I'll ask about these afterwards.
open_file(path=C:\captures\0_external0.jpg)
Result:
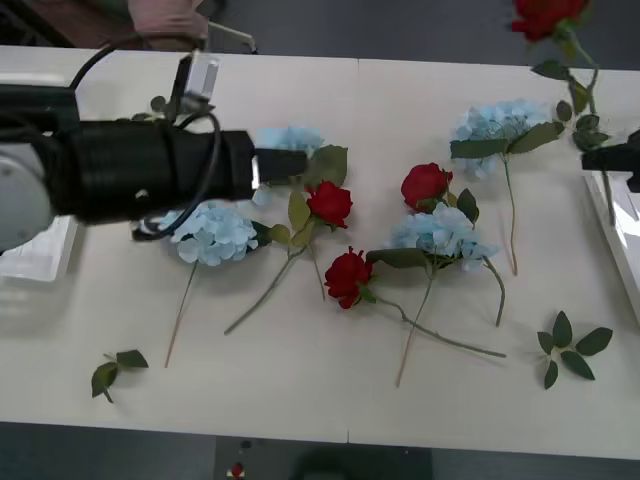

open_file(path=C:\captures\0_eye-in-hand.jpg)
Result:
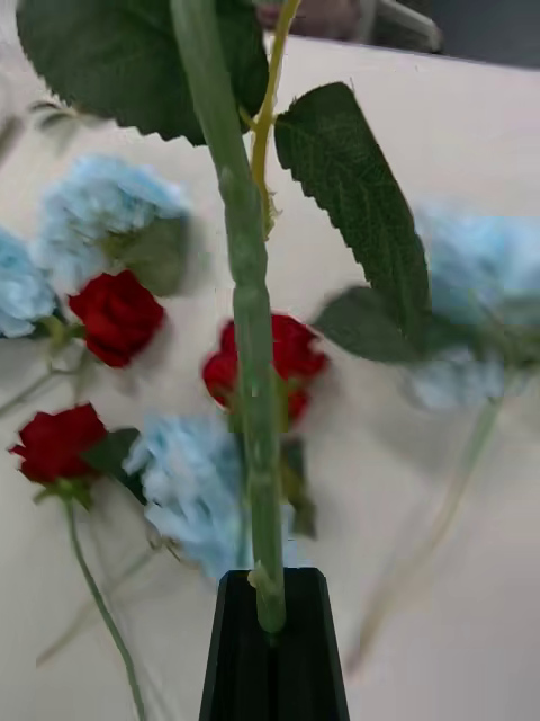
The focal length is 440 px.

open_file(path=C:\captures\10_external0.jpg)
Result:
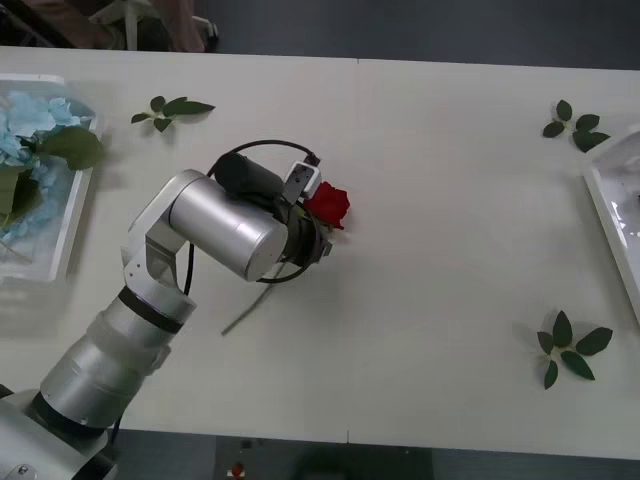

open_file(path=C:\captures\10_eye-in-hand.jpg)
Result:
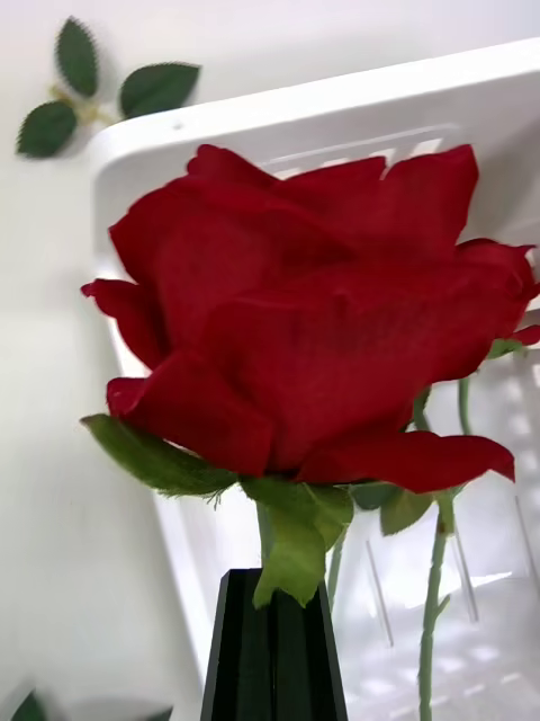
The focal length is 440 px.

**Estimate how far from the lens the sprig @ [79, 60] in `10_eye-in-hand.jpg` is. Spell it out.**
Twenty-eight centimetres.

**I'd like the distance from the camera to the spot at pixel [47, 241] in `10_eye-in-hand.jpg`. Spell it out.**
Twenty-nine centimetres.

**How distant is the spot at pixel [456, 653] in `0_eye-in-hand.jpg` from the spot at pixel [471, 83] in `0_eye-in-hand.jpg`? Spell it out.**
Forty-three centimetres.

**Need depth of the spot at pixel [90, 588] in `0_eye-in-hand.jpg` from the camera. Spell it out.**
Thirty-eight centimetres.

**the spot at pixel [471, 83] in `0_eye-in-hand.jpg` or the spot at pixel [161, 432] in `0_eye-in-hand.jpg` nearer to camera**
The spot at pixel [161, 432] in `0_eye-in-hand.jpg`.

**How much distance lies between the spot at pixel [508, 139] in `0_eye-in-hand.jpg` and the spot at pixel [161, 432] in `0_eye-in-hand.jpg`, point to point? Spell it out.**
Thirty-five centimetres.

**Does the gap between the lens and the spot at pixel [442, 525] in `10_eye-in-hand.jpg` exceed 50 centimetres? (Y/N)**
N.

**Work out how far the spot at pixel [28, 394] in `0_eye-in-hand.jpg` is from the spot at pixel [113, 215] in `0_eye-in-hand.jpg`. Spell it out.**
Twenty-two centimetres.

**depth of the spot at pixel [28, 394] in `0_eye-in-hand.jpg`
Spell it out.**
Forty-nine centimetres.

